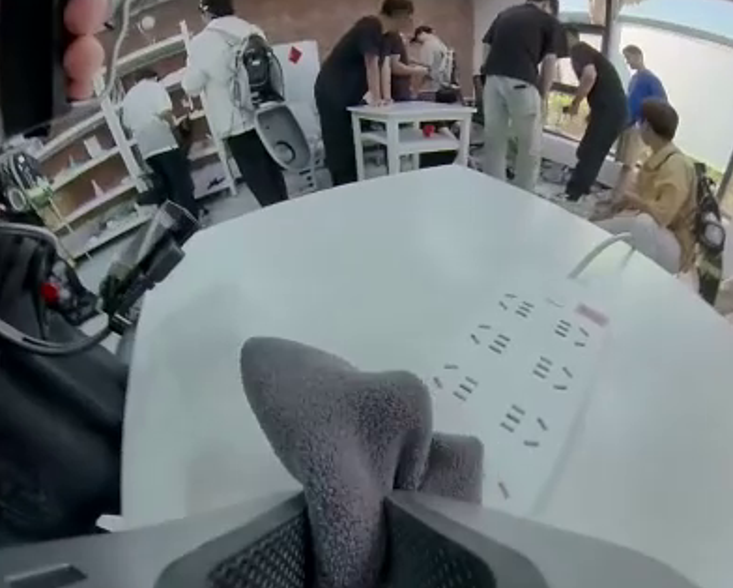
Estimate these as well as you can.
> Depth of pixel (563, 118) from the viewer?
I'd estimate 3.15 m.
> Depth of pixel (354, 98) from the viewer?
I'd estimate 2.00 m.
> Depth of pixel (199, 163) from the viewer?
I'd estimate 2.95 m.
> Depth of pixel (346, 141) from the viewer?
I'd estimate 2.17 m.
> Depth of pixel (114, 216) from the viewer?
I'd estimate 2.85 m.
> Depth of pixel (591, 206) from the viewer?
I'd estimate 2.34 m.
